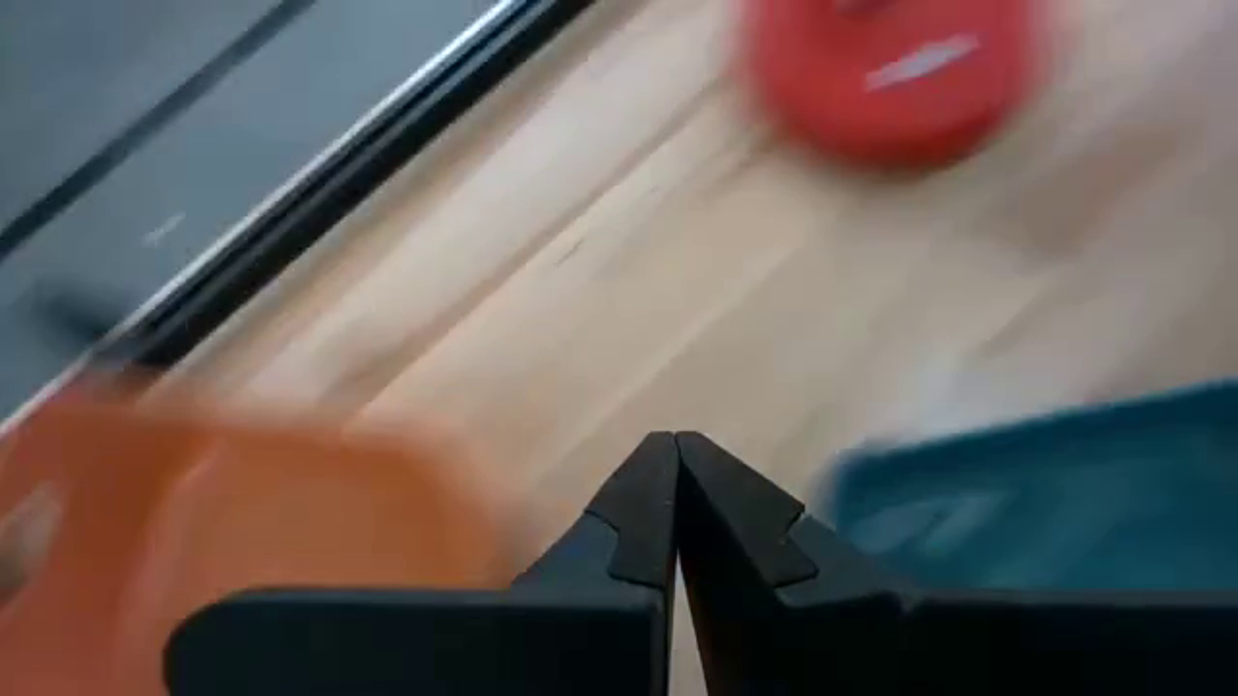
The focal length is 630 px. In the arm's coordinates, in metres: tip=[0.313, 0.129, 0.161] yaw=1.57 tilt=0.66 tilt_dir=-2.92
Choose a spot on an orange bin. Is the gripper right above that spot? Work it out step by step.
Orange bin: pixel (169, 509)
Spot straight below the gripper: (715, 509)
Offset right in the picture ≈ -0.254 m
Offset up in the picture ≈ 0.002 m
Picture right, in the arm's axes = (cos(yaw), sin(yaw)) = (cos(1.57), sin(1.57)) = (0.001, 1.000)
Picture up, in the arm's axes = (-sin(yaw), cos(yaw)) = (-1.000, 0.001)
Move = offset right × picture right + offset up × picture up = -0.254 × (0.001, 1.000) + 0.002 × (-1.000, 0.001) = (-0.002, -0.254) m
Target = tip + move = (0.313, 0.129) + (-0.002, -0.254) = (0.311, -0.125) m
Distance to move = √((-0.002)² + (-0.254)²) = 0.254 m
Lined up (within 0.02 m)? 0.254 ≥ 0.02, so no
